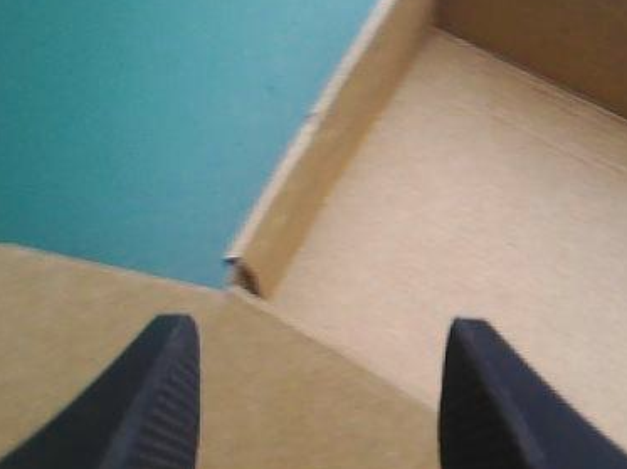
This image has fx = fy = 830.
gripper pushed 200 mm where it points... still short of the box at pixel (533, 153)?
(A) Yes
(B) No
(A) Yes
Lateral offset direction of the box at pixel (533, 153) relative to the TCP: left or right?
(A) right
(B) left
(A) right
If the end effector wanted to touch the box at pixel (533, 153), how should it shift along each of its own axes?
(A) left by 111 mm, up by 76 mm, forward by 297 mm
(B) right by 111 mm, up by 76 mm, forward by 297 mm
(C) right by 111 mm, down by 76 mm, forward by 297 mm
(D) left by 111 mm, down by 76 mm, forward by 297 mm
(C) right by 111 mm, down by 76 mm, forward by 297 mm
